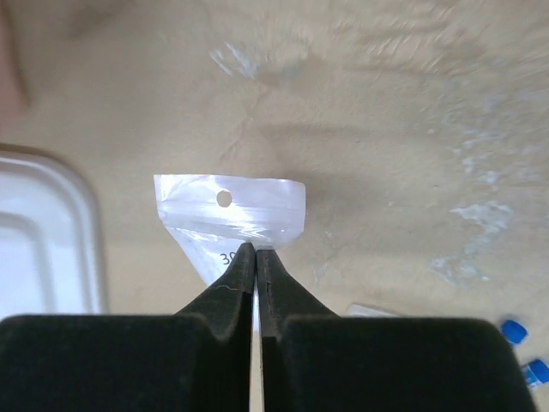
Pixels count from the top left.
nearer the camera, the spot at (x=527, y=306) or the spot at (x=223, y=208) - the spot at (x=223, y=208)
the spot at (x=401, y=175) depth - 20.4 cm
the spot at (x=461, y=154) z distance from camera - 19.7 cm
